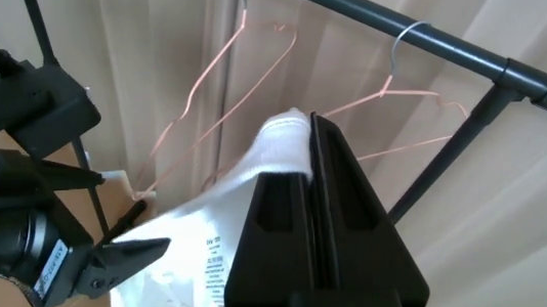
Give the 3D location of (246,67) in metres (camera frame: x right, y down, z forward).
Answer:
(-0.063, -0.203, 0.779)

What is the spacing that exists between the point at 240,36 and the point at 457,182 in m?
0.588

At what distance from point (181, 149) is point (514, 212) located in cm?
94.2

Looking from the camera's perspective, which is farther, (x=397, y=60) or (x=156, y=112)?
(x=156, y=112)

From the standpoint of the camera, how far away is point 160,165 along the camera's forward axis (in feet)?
4.090

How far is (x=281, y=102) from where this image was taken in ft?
2.686

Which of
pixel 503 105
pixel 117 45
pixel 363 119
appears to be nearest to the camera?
pixel 503 105

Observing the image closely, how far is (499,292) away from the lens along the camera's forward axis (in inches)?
36.10

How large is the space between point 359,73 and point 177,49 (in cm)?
45.6

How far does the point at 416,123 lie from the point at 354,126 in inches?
5.45

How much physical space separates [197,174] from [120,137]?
35.5cm

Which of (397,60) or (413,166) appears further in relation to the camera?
(413,166)

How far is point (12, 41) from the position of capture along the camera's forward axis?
3.855ft

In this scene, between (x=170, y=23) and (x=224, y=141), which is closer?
(x=170, y=23)

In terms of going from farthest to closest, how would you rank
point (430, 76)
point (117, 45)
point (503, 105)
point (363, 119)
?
1. point (117, 45)
2. point (363, 119)
3. point (430, 76)
4. point (503, 105)

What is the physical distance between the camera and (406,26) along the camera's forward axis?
33.1 cm

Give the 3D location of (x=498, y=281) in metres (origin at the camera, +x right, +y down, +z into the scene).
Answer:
(0.606, 0.346, 0.889)

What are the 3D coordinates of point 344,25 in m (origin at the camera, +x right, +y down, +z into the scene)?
(0.136, -0.245, 0.624)

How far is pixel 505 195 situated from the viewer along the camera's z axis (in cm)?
71.4

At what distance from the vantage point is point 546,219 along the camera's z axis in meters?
0.701

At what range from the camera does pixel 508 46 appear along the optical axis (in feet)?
1.782

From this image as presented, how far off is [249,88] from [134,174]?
0.830m

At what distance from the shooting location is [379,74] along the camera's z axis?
2.185ft
